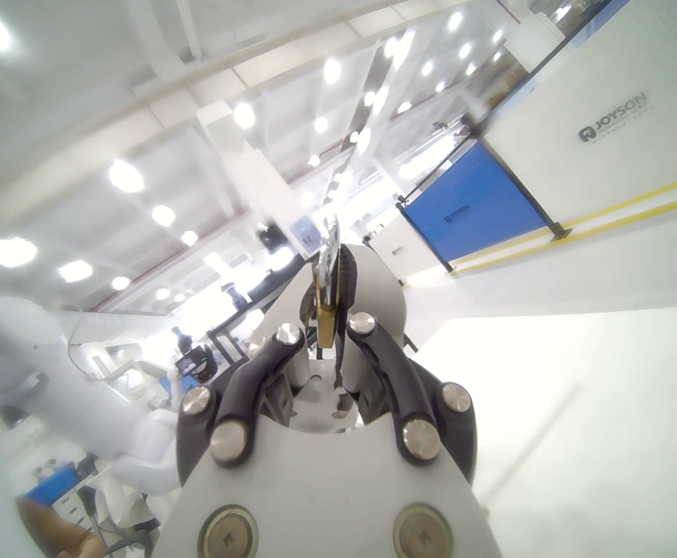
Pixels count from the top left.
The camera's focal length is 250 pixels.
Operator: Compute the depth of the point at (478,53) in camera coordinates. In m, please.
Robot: 5.30 m
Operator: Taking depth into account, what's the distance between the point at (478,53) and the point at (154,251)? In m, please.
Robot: 7.89 m
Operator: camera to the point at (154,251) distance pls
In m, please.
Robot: 4.62 m
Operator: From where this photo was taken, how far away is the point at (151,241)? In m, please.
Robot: 4.38 m
